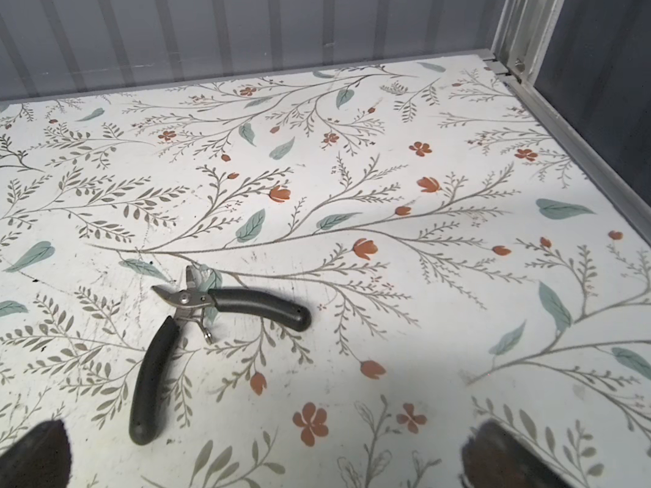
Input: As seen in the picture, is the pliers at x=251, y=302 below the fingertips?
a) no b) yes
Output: a)
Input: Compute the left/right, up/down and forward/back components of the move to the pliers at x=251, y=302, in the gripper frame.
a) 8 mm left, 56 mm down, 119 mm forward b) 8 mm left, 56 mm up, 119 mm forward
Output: a)
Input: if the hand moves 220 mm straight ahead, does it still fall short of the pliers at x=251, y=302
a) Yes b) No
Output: b)
